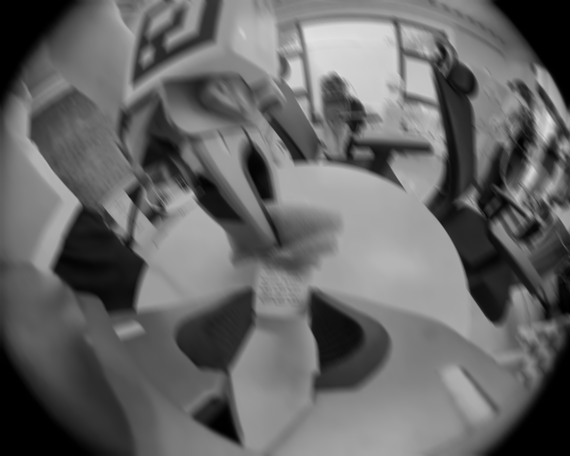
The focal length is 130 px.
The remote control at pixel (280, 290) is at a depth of 0.10 meters.
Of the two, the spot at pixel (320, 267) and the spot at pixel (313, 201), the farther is the spot at pixel (313, 201).
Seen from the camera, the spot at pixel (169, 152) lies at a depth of 0.08 meters.
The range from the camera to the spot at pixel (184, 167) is 0.08 meters.
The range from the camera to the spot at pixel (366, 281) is 0.12 meters.
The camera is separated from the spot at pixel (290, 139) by 0.43 meters.
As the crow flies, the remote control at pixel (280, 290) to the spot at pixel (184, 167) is 0.12 meters.
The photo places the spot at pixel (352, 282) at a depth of 0.12 meters.
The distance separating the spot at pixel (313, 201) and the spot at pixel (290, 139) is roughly 0.34 meters.
